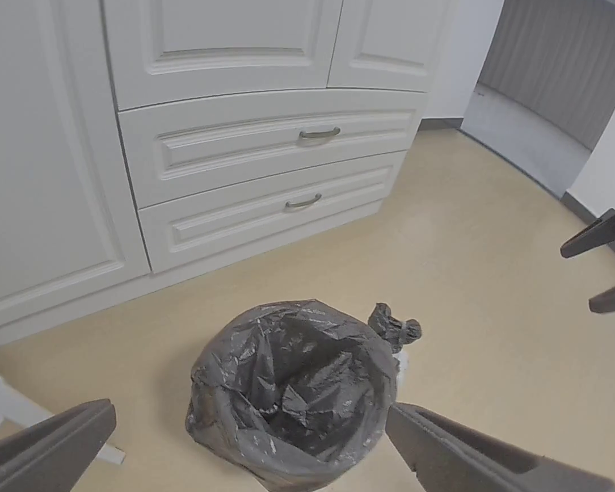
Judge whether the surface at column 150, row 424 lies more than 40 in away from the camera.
No.
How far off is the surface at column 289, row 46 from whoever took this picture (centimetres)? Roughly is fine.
Maybe 45 cm.
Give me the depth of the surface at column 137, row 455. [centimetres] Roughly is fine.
39 cm, roughly.
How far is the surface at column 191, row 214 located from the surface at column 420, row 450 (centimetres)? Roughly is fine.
Looks like 57 cm.
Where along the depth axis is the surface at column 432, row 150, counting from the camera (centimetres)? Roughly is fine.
About 173 cm from the camera.
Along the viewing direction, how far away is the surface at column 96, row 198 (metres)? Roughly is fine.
Estimated at 0.40 m.
